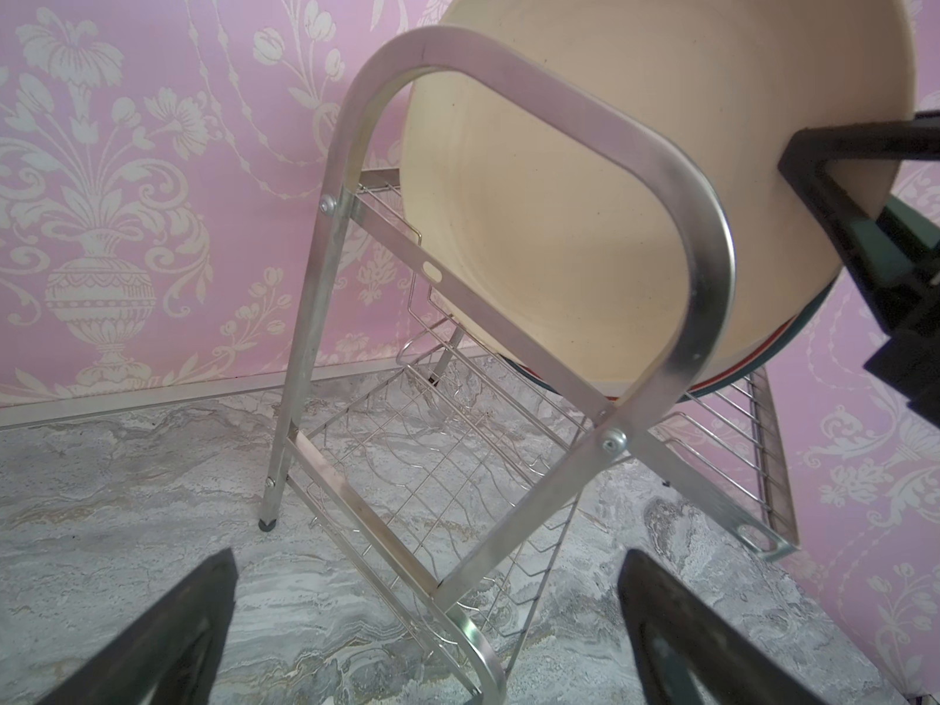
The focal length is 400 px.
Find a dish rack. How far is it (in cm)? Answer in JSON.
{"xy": [440, 480], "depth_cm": 51.2}
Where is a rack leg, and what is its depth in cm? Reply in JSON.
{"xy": [327, 243], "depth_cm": 20.4}
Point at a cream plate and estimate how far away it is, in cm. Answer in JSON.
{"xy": [543, 224], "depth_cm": 23.8}
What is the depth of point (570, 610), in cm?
45.6
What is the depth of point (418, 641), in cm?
37.1
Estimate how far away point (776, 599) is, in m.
0.59
